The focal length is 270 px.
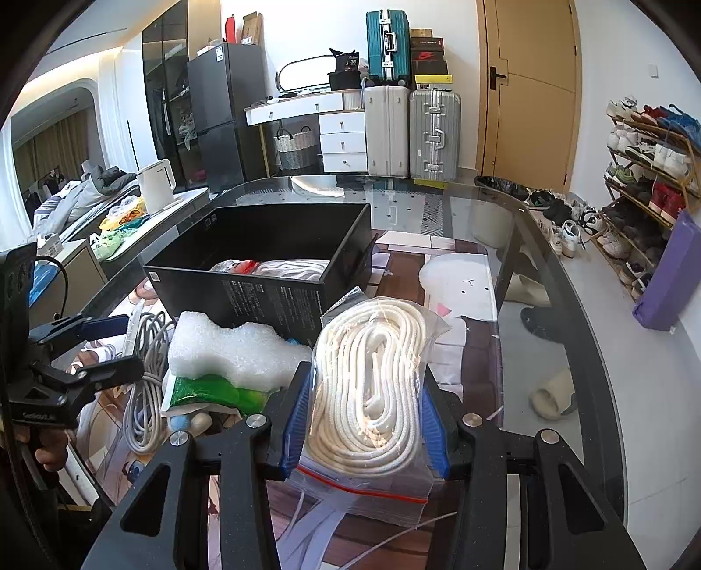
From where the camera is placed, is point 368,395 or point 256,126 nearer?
point 368,395

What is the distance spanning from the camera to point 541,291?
0.25 metres

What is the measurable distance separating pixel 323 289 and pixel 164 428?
160 millimetres

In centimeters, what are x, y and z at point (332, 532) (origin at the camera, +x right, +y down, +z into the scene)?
(-1.7, 12.2, 10.5)

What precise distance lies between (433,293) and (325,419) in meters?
0.17

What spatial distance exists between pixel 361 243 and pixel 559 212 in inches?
72.88

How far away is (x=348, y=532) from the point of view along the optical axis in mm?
104

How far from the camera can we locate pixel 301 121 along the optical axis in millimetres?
1951

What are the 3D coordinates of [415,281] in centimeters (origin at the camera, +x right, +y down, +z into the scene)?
(5.1, -2.2, 26.2)

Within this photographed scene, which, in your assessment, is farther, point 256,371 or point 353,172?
point 353,172

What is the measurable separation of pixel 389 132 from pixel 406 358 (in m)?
1.90

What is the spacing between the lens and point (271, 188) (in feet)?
1.95

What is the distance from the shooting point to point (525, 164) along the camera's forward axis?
1818 mm

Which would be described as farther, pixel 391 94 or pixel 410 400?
pixel 391 94

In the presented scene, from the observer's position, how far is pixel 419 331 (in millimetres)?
122

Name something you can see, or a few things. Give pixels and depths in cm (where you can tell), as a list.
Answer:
- foam block [228,350]: 14.4 cm
- box [263,272]

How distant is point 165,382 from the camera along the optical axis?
0.482ft

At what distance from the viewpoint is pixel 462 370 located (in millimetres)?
182
